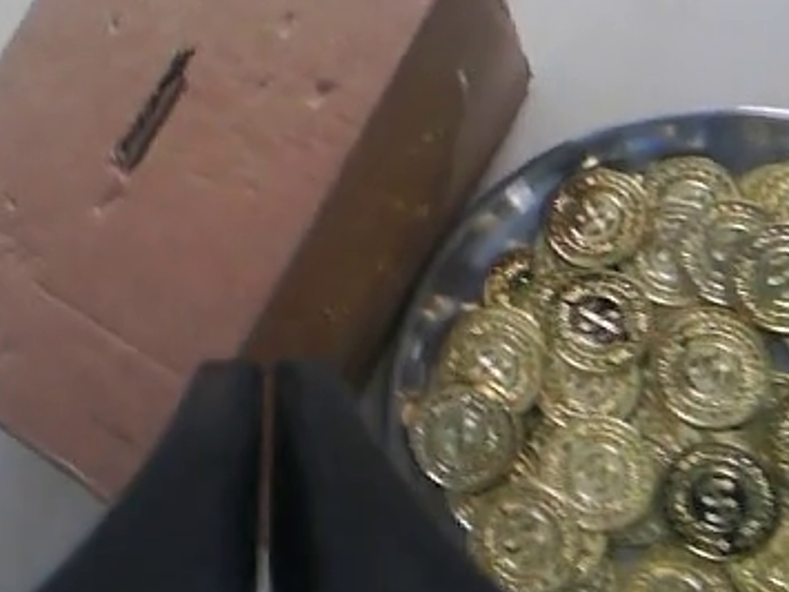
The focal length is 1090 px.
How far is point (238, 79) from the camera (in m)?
0.329
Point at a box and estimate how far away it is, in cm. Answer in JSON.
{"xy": [256, 87], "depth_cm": 32.5}
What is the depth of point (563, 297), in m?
0.364
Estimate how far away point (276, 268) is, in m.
0.302
